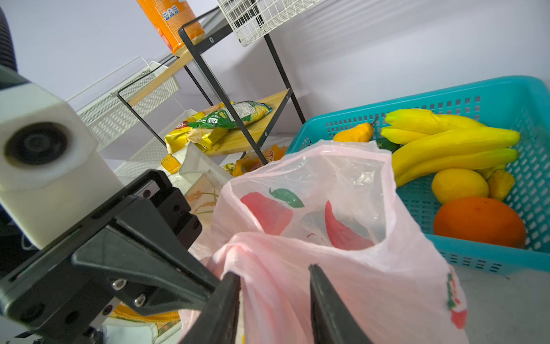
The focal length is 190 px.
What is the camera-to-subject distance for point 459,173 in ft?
0.88

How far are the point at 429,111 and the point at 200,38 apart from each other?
1.227 ft

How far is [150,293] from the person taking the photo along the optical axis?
0.424ft

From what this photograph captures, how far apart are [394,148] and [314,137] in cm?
17.2

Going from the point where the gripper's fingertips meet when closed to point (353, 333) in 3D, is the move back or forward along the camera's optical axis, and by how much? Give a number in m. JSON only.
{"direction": "back", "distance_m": 0.037}

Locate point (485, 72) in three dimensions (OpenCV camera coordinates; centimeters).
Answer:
(33.5, -13.7, 30.2)

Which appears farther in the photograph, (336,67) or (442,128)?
(336,67)

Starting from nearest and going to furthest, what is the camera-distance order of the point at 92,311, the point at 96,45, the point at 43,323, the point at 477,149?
the point at 43,323, the point at 92,311, the point at 477,149, the point at 96,45

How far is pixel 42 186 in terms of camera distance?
0.308 feet

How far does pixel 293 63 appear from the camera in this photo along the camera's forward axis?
0.51 m

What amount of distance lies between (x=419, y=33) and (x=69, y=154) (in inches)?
17.99

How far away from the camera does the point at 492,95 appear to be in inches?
11.00

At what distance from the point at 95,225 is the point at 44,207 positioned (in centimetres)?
2.4

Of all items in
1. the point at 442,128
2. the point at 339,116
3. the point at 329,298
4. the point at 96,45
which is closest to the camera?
the point at 329,298

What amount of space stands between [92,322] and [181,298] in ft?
0.22

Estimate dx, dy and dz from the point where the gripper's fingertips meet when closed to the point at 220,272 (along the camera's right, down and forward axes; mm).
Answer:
(-28, 5, 14)

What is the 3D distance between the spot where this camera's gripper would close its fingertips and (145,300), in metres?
0.09

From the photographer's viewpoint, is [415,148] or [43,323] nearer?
[43,323]

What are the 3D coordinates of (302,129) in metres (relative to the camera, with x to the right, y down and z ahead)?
(0.073, -0.083, 0.460)

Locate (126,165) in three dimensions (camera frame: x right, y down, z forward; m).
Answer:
(-0.467, -0.002, 0.621)

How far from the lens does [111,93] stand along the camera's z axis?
0.59 m

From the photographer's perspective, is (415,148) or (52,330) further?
(415,148)

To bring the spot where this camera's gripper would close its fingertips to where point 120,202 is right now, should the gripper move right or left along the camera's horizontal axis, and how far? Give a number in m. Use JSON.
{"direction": "left", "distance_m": 0.102}

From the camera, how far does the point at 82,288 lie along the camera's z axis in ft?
0.38

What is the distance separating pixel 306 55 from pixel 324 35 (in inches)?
2.58

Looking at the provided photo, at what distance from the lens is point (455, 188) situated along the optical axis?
261 millimetres

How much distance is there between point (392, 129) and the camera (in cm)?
33.9
